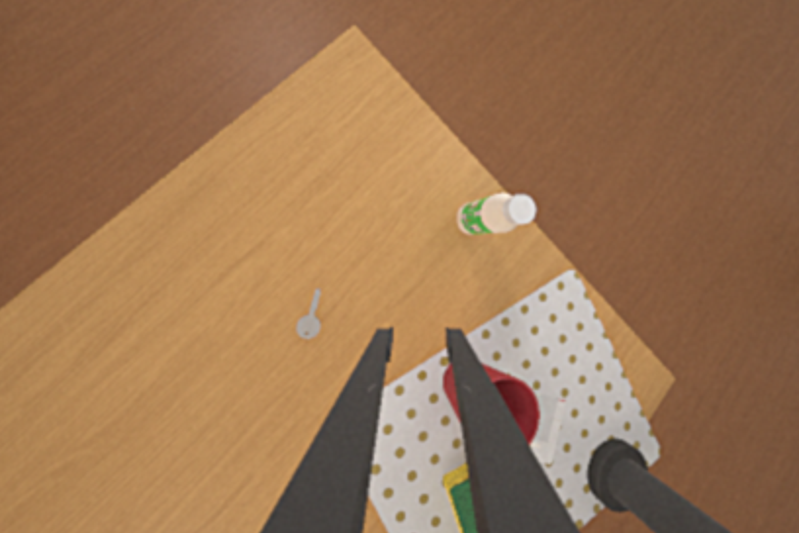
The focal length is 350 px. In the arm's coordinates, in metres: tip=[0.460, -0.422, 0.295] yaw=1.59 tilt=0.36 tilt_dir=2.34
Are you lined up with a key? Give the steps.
Key: at (310, 320)
Going straight down, the gripper lands at: (353, 274)
Error right in the picture ~ -0.050 m
Error up in the picture ~ -0.052 m
Picture right, in the arm's axes = (cos(yaw), sin(yaw)) = (cos(1.59), sin(1.59)) = (-0.019, 1.000)
Picture up, in the arm's axes = (-sin(yaw), cos(yaw)) = (-1.000, -0.019)
Move = error right * picture right + error up * picture up = -0.050 * (-0.019, 1.000) + (-0.052) * (-1.000, -0.019) = (0.053, -0.049) m
New position = tip + move = (0.460, -0.422) + (0.053, -0.049) = (0.513, -0.471) m
Distance to move = sqrt(0.053**2 + (-0.049)**2) = 0.072 m
Lined up (within 0.02 m)? 0.072 >= 0.02, so no
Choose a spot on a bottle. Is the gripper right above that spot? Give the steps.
Bottle: at (496, 214)
Going straight down, the gripper lands at: (353, 274)
Error right in the picture ~ 0.142 m
Error up in the picture ~ 0.068 m
Picture right, in the arm's axes = (cos(yaw), sin(yaw)) = (cos(1.59), sin(1.59)) = (-0.019, 1.000)
Picture up, in the arm's axes = (-sin(yaw), cos(yaw)) = (-1.000, -0.019)
Move = error right * picture right + error up * picture up = 0.142 * (-0.019, 1.000) + 0.068 * (-1.000, -0.019) = (-0.071, 0.141) m
New position = tip + move = (0.460, -0.422) + (-0.071, 0.141) = (0.389, -0.281) m
Distance to move = sqrt((-0.071)**2 + 0.141**2) = 0.158 m
Lined up (within 0.02 m)? 0.158 >= 0.02, so no
